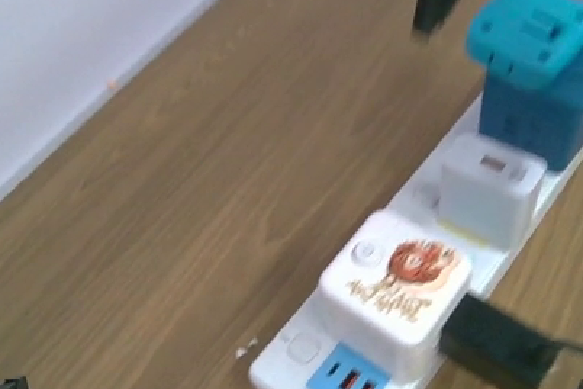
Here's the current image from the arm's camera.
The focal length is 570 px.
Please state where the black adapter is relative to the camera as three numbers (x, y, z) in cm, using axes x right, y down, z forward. (9.9, 6.5, 25.4)
